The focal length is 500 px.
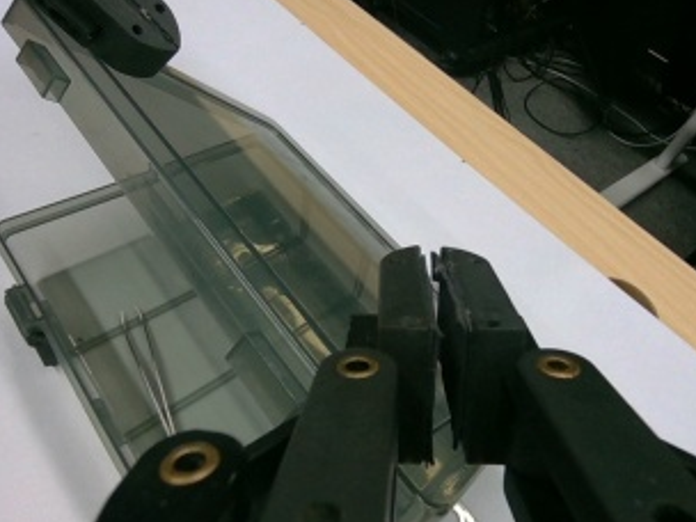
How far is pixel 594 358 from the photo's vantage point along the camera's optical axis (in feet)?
0.869

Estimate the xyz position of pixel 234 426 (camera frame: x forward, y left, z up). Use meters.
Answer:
(0.219, 0.048, -0.072)

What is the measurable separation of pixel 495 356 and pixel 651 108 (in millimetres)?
1981

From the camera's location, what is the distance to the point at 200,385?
0.228 metres

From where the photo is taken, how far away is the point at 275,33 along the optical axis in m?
0.418

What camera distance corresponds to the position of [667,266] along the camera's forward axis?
351 millimetres

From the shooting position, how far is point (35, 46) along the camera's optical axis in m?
0.157

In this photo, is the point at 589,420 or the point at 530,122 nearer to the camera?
the point at 589,420

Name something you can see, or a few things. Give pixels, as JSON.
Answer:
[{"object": "lid", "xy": [214, 170]}]

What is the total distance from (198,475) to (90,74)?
136mm

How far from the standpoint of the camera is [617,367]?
0.263 m

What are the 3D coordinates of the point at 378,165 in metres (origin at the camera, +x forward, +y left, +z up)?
(0.337, -0.022, 0.065)

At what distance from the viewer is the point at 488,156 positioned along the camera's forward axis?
0.397 m

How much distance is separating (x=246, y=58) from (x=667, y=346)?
1.164 ft

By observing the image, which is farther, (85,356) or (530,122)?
(530,122)

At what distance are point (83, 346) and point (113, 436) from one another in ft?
0.218

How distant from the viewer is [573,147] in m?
1.472

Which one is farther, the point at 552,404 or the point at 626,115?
the point at 626,115
